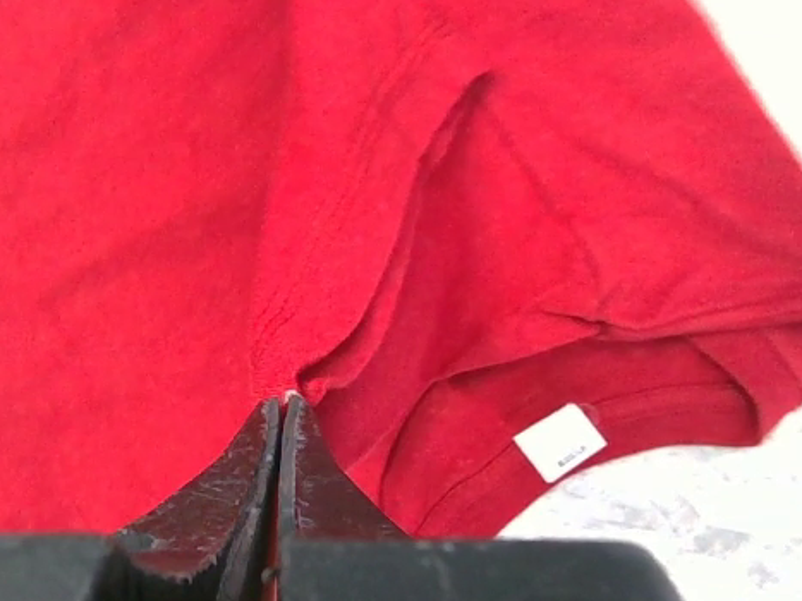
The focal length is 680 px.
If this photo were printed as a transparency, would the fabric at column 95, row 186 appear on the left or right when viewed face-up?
Left
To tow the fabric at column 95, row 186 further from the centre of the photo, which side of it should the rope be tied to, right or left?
Left
